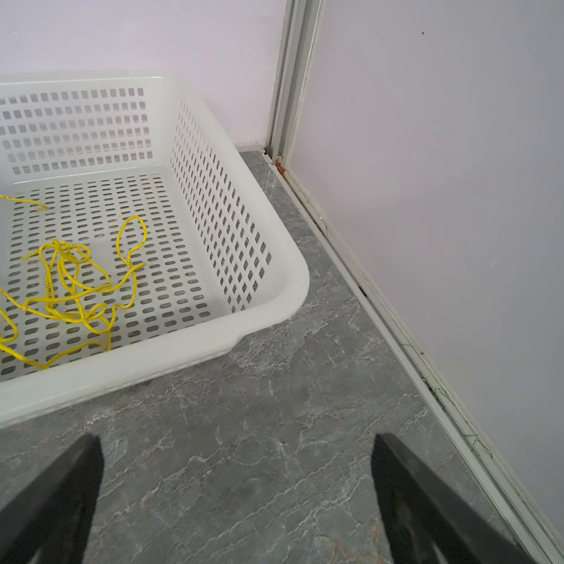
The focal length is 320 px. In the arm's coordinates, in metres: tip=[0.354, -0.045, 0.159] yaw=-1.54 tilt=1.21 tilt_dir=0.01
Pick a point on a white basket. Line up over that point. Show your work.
White basket: at (113, 147)
Spot straight below the gripper: (219, 521)
Gap right in the image ≈ -0.142 m
Gap up in the image ≈ 0.352 m
Image right, in the arm's axes = (cos(yaw), sin(yaw)) = (cos(-1.54), sin(-1.54)) = (0.031, -1.000)
Image up, in the arm's axes = (-sin(yaw), cos(yaw)) = (1.000, 0.031)
Move = gap right × image right + gap up × image up = -0.142 × (0.031, -1.000) + 0.352 × (1.000, 0.031) = (0.348, 0.153) m
Target = tip + move = (0.354, -0.045) + (0.348, 0.153) = (0.702, 0.108) m
Distance to move = √(0.348² + 0.153²) = 0.380 m
Lined up to begin with (within 0.02 m)? 0.380 ≥ 0.02, so no
